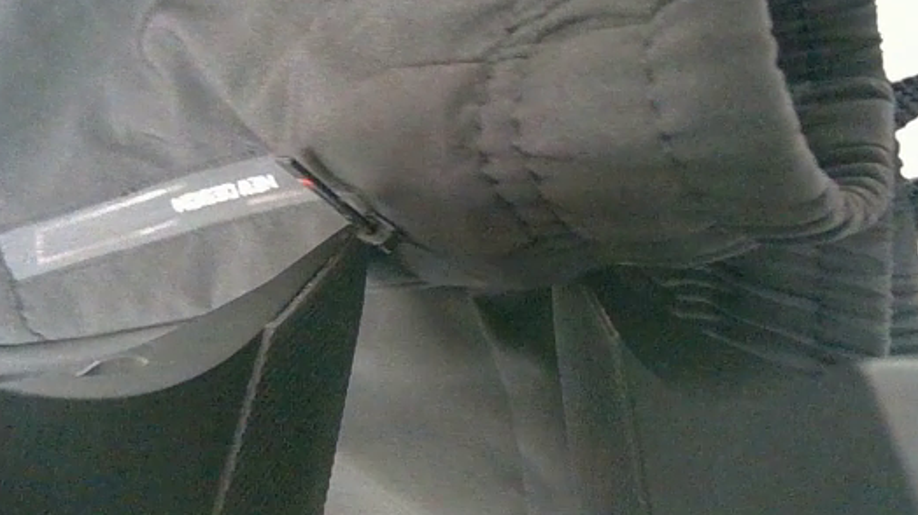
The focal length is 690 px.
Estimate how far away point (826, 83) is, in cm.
10.3
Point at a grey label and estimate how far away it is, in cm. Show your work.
Position in the image: (155, 223)
Edge pixels: (149, 188), (163, 239)
Size in pixels = √((163 - 149)² + (239 - 188)²) = 53 px
Real size ≈ 1.3 cm
Distance = focal length · real size / size in pixels = 690 · 1.3 / 53 = 16.9 cm
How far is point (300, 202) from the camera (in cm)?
15.5
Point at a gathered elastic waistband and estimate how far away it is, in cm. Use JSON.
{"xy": [661, 35], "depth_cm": 8.8}
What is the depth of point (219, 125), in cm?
15.5
